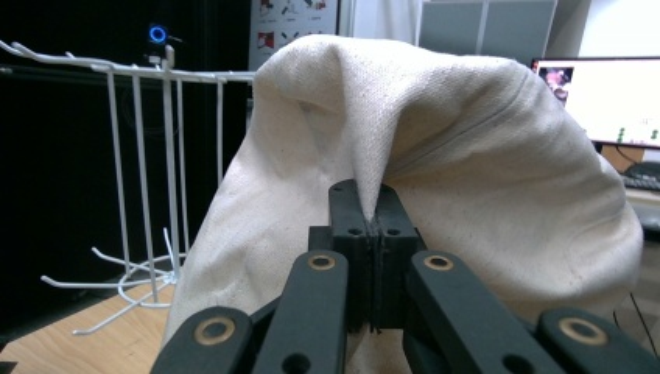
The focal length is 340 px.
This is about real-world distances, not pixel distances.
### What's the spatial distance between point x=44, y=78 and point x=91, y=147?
around 0.28 metres

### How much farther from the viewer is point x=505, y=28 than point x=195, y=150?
around 0.41 metres

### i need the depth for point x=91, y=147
around 1.26 metres

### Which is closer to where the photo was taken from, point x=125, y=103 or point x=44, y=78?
point x=44, y=78

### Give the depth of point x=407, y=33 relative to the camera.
around 2.00 metres

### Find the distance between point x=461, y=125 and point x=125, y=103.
around 1.51 metres

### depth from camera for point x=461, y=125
around 0.12 metres

